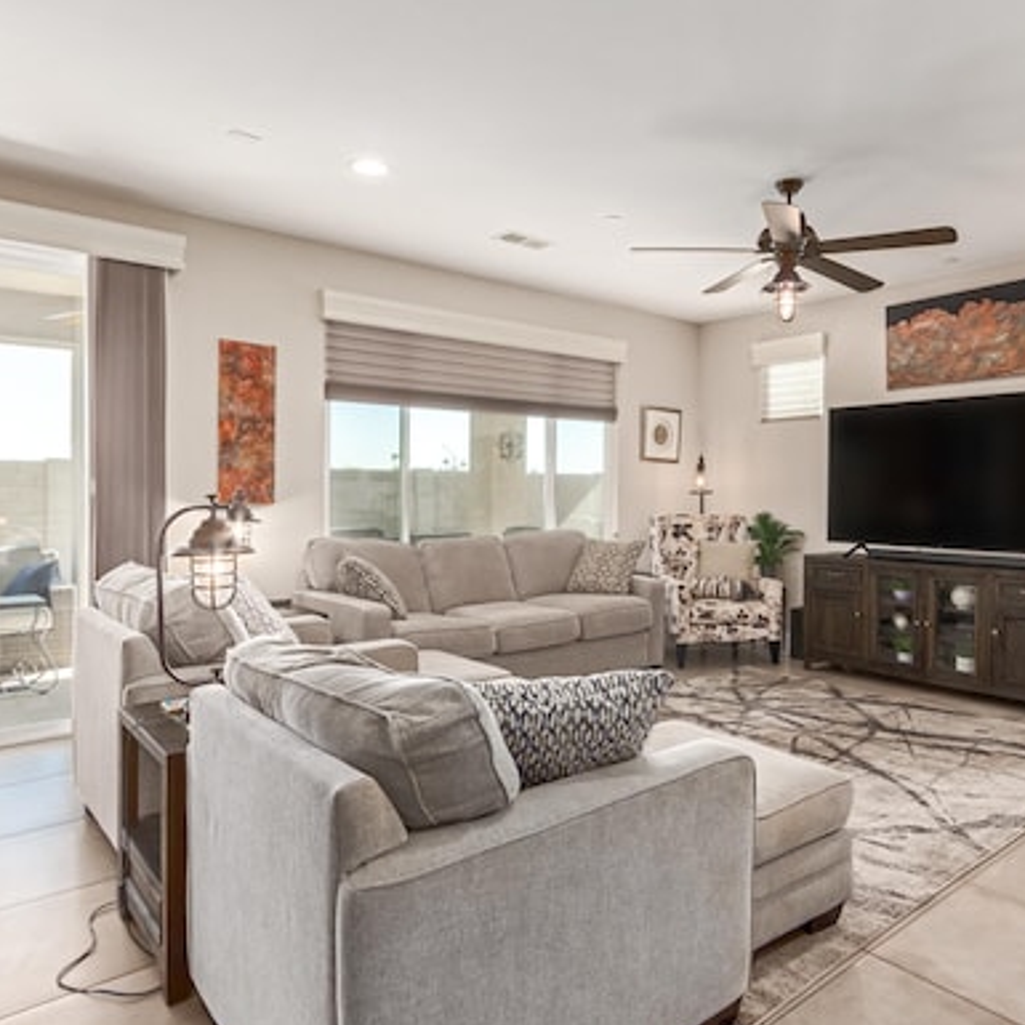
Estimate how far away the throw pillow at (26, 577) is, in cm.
404.9
